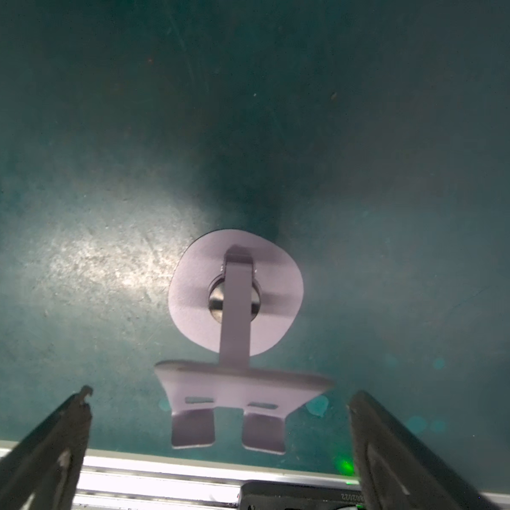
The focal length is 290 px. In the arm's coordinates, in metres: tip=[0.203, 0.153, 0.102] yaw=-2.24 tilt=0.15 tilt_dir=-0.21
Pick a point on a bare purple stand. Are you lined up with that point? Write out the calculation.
Bare purple stand: at (195, 309)
Spot straight below the gripper: (223, 314)
Offset right in the image ≈ -0.020 m
Offset up in the image ≈ -0.020 m
Image right, in the arm's axes = (cos(yaw), sin(yaw)) = (cos(-2.24), sin(-2.24)) = (-0.620, -0.784)
Image up, in the arm's axes = (-sin(yaw), cos(yaw)) = (0.784, -0.620)
Move = offset right × image right + offset up × image up = -0.020 × (-0.620, -0.784) + (-0.020) × (0.784, -0.620) = (-0.003, 0.028) m
Target = tip + move = (0.203, 0.153) + (-0.003, 0.028) = (0.200, 0.181) m
Distance to move = √((-0.003)² + 0.028²) = 0.028 m
Lined up (within 0.02 m)? 0.028 ≥ 0.02, so no
